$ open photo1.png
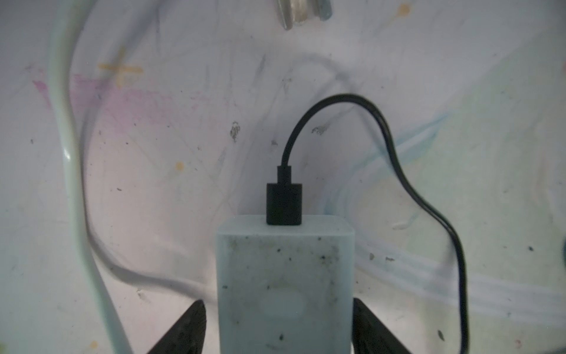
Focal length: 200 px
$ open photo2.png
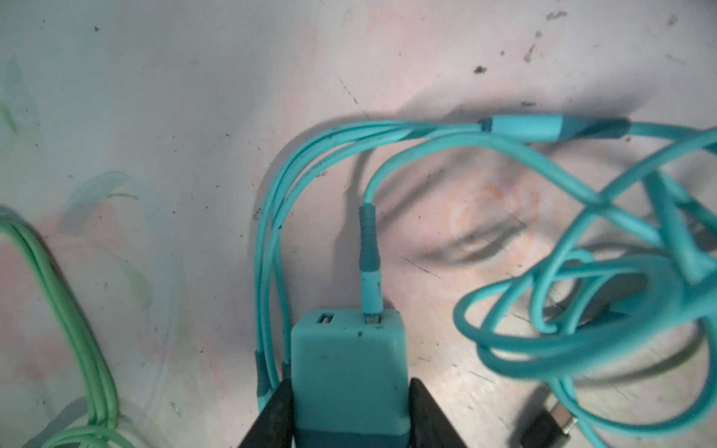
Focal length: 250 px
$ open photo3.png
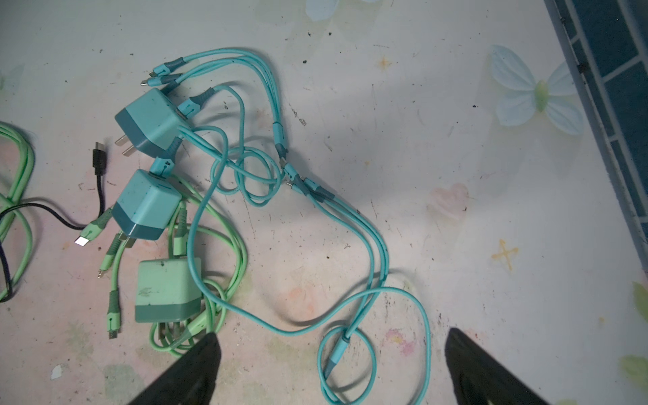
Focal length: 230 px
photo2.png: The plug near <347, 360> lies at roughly 0.08 m from the camera.
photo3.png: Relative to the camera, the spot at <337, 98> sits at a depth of 0.23 m.
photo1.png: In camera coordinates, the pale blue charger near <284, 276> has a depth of 0.08 m.
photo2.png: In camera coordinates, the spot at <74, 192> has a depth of 0.13 m.
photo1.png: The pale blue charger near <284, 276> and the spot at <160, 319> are 0.09 m apart.
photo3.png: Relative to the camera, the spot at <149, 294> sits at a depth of 0.18 m.
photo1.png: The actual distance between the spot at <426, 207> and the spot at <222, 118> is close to 0.11 m.
